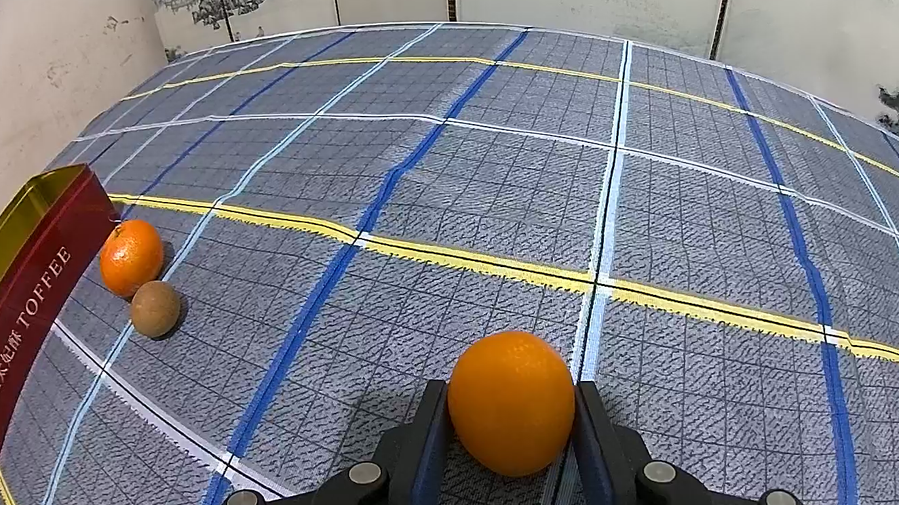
The width across the orange at (510,385) works out to 1.3 inches.
The distance from the orange at (510,385) to the small brown fruit at (156,306) is 6.0 inches.
